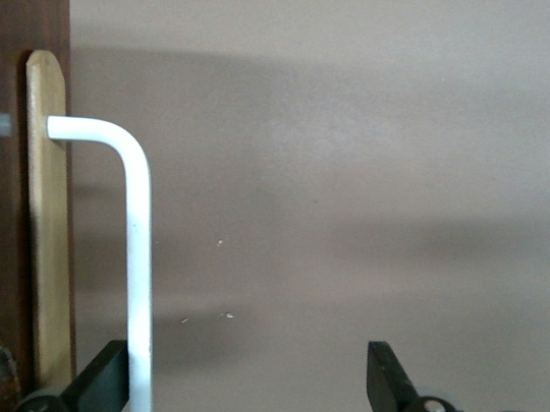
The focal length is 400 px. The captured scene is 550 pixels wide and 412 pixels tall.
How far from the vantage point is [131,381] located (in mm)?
136

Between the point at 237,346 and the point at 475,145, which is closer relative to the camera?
the point at 237,346

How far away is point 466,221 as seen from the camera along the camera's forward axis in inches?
12.37

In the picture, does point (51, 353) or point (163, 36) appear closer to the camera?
point (51, 353)

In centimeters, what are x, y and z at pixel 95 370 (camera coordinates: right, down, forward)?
(-5.8, 5.3, 12.5)

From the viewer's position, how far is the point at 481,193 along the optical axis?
0.315 metres

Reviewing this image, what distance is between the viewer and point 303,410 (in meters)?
0.302

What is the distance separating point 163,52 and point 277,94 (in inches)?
3.27

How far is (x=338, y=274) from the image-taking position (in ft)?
0.984

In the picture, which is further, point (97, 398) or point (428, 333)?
point (428, 333)

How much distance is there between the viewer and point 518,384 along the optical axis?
331 mm

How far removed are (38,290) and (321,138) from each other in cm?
21.1

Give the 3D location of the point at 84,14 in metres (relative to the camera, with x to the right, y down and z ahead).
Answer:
(-0.126, -0.126, 0.262)

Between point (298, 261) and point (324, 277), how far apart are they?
0.077 feet

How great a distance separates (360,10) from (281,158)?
12.3cm

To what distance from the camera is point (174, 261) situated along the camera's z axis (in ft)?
0.919

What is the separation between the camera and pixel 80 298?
271mm

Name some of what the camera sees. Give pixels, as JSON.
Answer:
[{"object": "handle bar", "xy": [138, 262]}]
